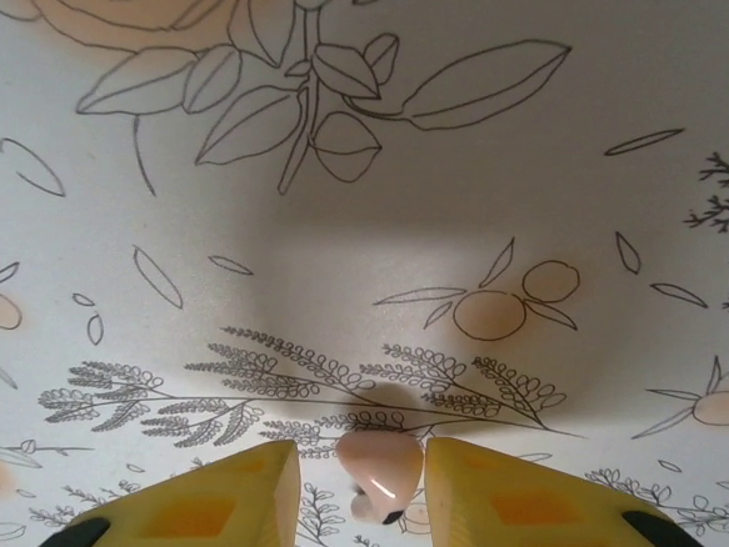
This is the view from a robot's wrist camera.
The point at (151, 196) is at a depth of 74 millimeters.
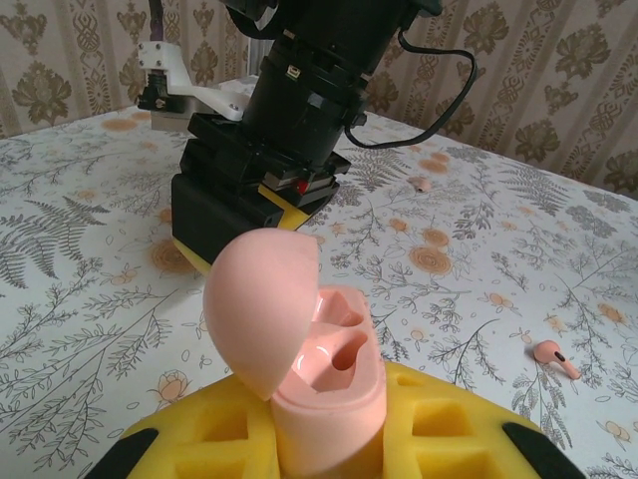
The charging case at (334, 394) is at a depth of 62 millimeters.
